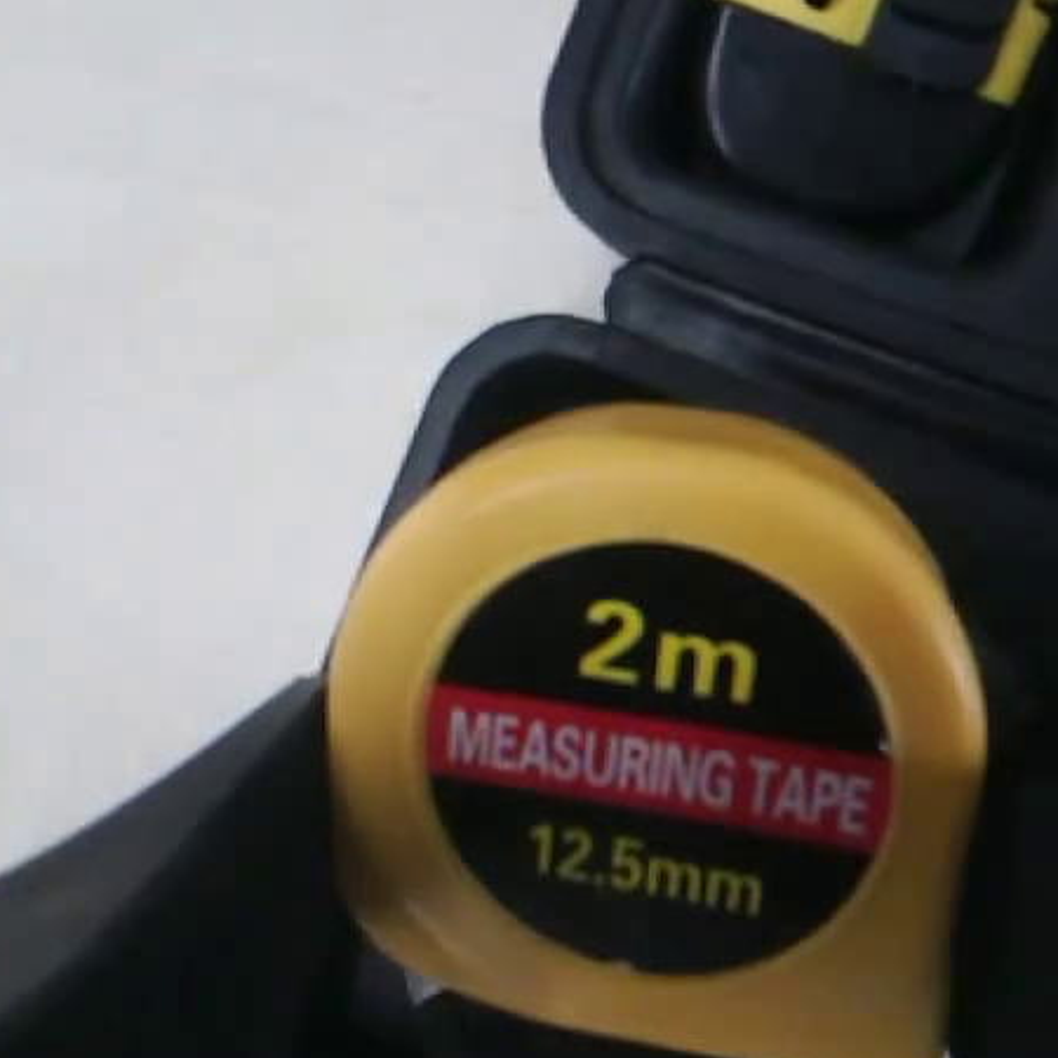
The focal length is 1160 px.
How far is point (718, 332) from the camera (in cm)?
12.7
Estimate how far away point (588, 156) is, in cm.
13.1
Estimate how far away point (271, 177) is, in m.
0.17
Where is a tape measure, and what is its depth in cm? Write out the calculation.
Position in the image: (661, 737)
Opposite edges: (331, 683), (978, 775)
Span in the image = sqrt((978 - 331)^2 + (775 - 683)^2) = 654 px
Real span: about 5.7 cm
Distance from the camera = focal length * real span / span in the image = 1160 * 5.7 / 654 = 10.1 cm
